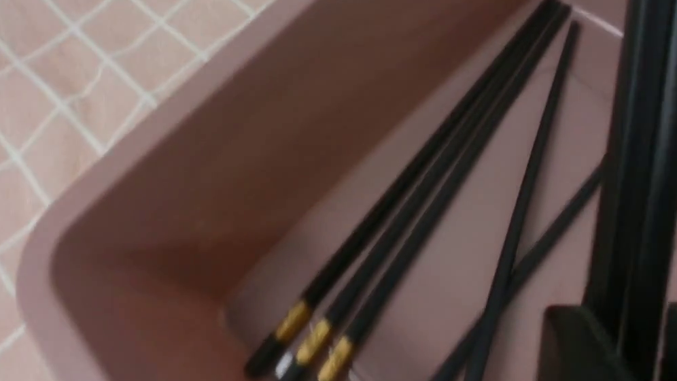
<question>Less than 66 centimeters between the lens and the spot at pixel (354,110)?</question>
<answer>Yes.</answer>
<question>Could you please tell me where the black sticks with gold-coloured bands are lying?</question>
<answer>They are lying next to each other in the pink bin.</answer>
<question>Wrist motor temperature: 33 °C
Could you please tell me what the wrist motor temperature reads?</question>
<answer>33 °C</answer>
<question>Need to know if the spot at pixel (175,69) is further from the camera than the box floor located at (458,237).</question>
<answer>Yes.</answer>
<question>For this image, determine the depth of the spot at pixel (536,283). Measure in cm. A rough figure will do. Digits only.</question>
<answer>27</answer>
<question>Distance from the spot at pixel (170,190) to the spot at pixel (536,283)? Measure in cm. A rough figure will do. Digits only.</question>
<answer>16</answer>
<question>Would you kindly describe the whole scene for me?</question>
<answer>A pink bin with rounded corners holds several thin black sticks that look like chopsticks, some with gold-coloured bands near one end. The bin sits on a pale surface with a grid of light lines. Dark, blurry parts that look like the gripper are visible on the right side.</answer>
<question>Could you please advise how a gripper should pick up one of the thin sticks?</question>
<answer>Grip gently around its middle.</answer>
